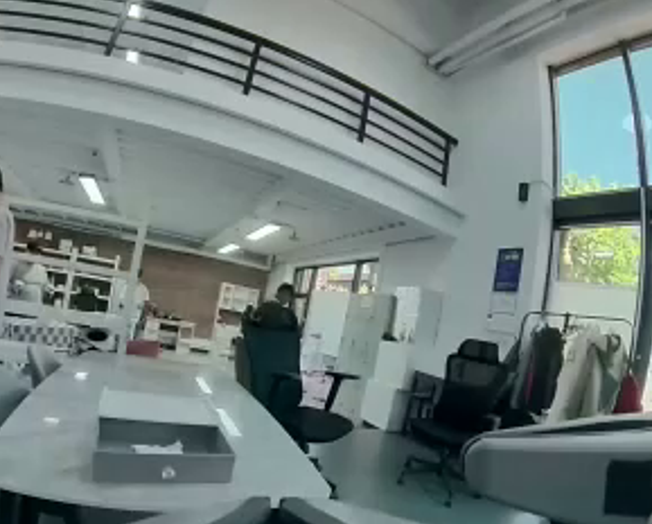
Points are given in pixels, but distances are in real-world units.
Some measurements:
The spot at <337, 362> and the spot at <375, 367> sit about 0.8 metres from each other.
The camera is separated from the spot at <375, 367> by 4.0 metres.
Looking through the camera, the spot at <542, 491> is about 0.1 metres away.
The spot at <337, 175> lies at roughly 3.3 metres from the camera.
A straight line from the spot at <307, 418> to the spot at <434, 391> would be 2.2 metres long.
